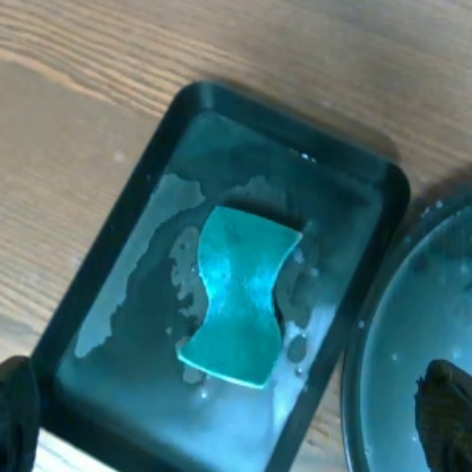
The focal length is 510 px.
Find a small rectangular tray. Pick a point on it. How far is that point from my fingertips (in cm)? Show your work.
Where the fingertips would meet: at (223, 385), depth: about 9.5 cm
Small rectangular tray: at (187, 430), depth: about 36.8 cm
Ahead = object depth - fingertip depth = 36.8 - 9.5 = 27.3 cm
Right of the fingertips: about -2.9 cm
Down from the fingertips: about 12.9 cm
Distance = sqrt(ahead^2 + right^2 + down^2) = sqrt(27.3^2 + (-2.9)^2 + 12.9^2) = 30.3 cm
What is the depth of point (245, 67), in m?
0.432
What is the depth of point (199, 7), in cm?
44.8
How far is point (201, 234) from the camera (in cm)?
37.7
